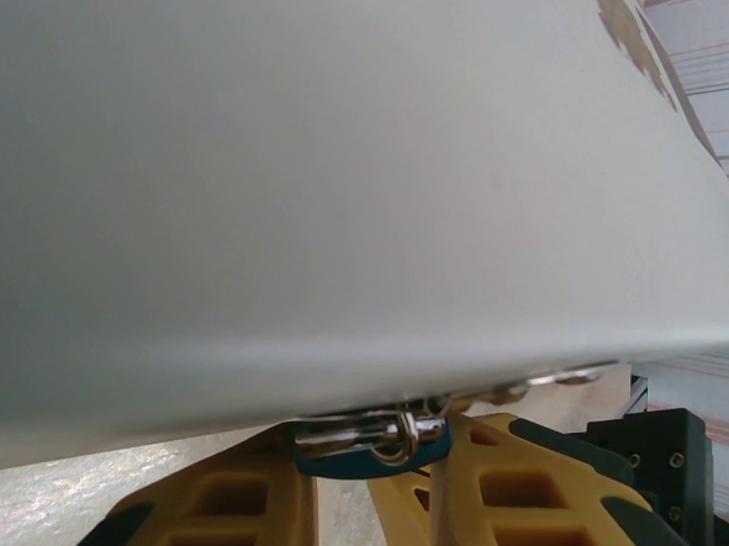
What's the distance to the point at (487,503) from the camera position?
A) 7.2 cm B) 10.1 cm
A) 7.2 cm
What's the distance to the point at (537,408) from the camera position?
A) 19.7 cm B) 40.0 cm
B) 40.0 cm
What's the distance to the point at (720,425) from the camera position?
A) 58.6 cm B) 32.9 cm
A) 58.6 cm
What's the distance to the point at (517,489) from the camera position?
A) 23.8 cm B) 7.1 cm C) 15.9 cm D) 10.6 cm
B) 7.1 cm
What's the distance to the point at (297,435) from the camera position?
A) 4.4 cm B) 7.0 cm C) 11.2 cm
B) 7.0 cm
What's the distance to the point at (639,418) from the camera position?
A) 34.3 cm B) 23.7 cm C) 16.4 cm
C) 16.4 cm
